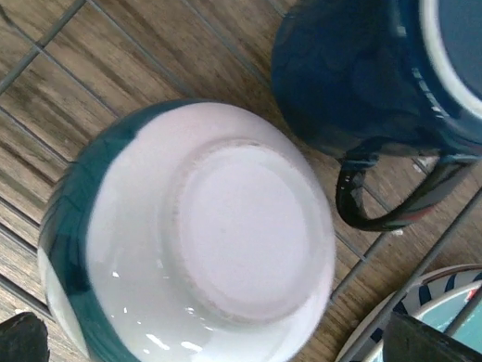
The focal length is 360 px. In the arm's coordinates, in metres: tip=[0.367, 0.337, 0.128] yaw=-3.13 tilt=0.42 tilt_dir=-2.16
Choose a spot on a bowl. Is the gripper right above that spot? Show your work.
Bowl: at (187, 241)
Spot straight below the gripper: (210, 327)
Offset right in the picture ~ -0.007 m
Offset up in the picture ~ 0.024 m
Picture right, in the arm's axes = (cos(yaw), sin(yaw)) = (cos(-3.13), sin(-3.13)) = (-1.000, -0.012)
Picture up, in the arm's axes = (-sin(yaw), cos(yaw)) = (0.012, -1.000)
Move = offset right * picture right + offset up * picture up = -0.007 * (-1.000, -0.012) + 0.024 * (0.012, -1.000) = (0.007, -0.024) m
New position = tip + move = (0.367, 0.337) + (0.007, -0.024) = (0.374, 0.313) m
Length of the move = sqrt(0.007**2 + (-0.024)**2) = 0.025 m
Lined up (within 0.02 m)? 0.025 >= 0.02, so no
